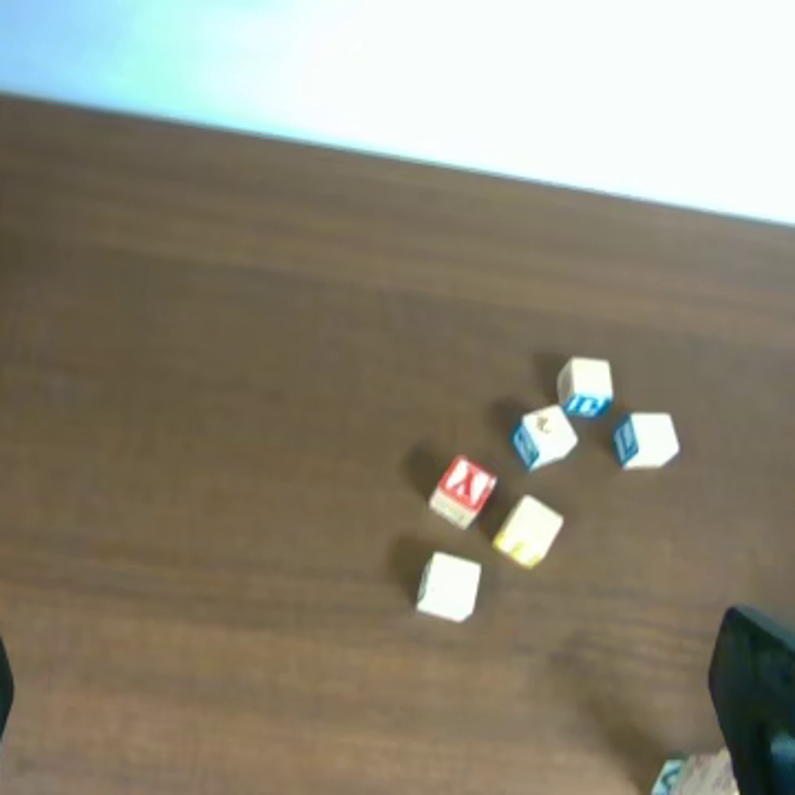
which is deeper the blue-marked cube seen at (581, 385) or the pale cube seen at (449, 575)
The more distant is the blue-marked cube.
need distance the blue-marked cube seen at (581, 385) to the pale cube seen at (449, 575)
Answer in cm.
About 17.9 centimetres.
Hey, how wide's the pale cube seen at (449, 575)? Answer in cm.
3.2 centimetres or so.
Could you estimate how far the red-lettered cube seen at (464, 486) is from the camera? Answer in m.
Somewhere near 0.471 metres.
